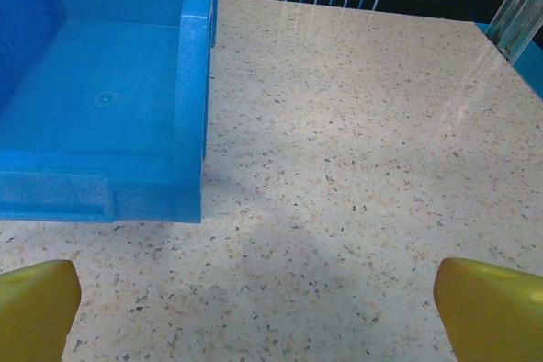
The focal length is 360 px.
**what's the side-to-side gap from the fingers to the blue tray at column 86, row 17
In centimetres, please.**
left by 15.2

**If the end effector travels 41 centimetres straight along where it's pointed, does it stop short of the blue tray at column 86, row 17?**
nope

